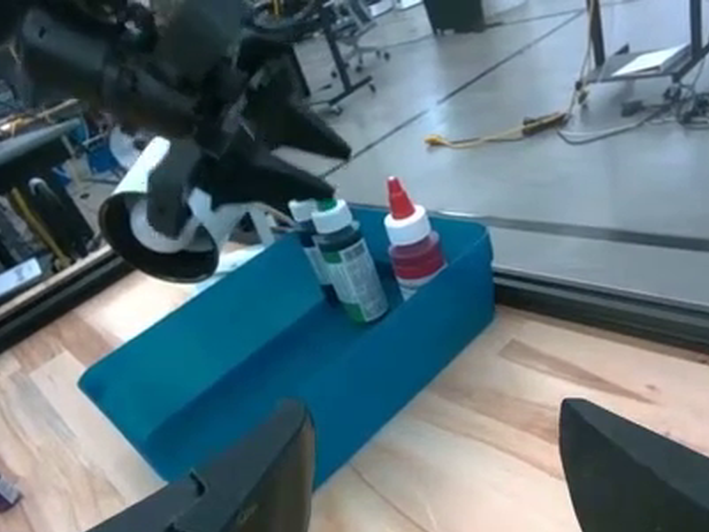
After going 5 in forward, am I still short of the tiny bottle at (340, 241)?
Yes
whats the distance gripper tips -> the blue tray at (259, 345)
15.2 in
Side offset from my fingertips to the tiny bottle at (340, 241)?
1.7 in to the left
